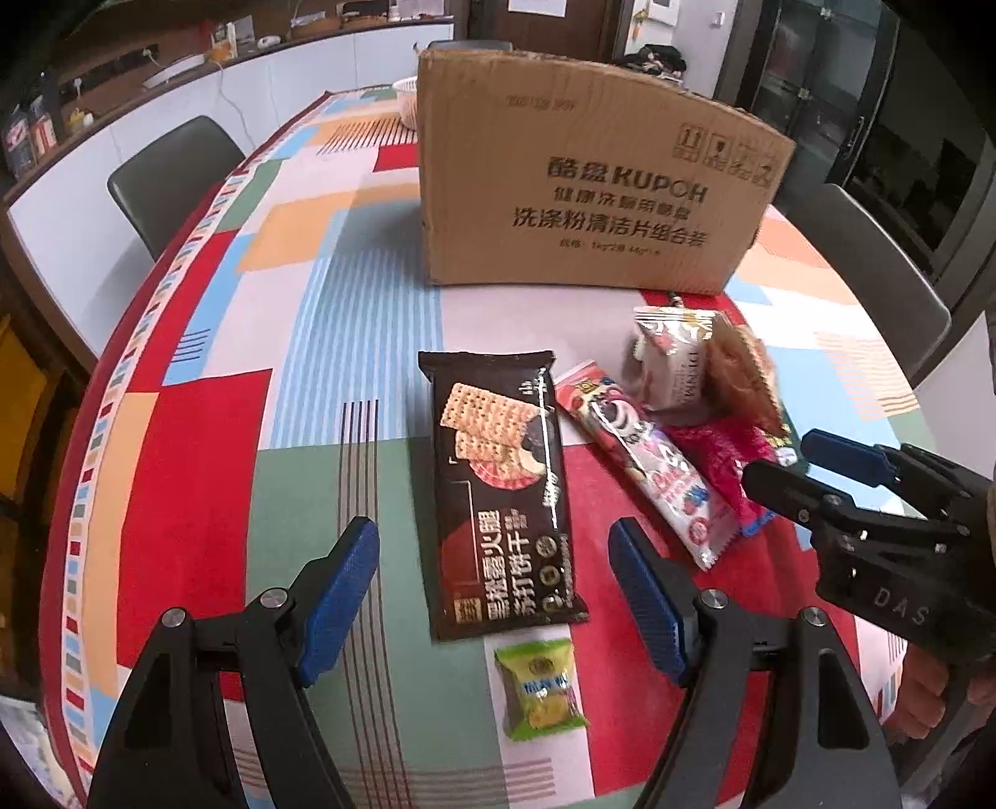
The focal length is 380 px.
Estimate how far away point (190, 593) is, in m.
0.132
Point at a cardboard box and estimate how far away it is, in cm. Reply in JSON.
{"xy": [561, 170], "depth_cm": 16.9}
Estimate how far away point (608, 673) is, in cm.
13.3
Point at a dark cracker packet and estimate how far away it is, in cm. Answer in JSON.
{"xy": [506, 554], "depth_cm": 13.9}
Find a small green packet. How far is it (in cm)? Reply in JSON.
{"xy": [537, 667], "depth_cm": 12.8}
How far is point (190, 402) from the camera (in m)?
0.186
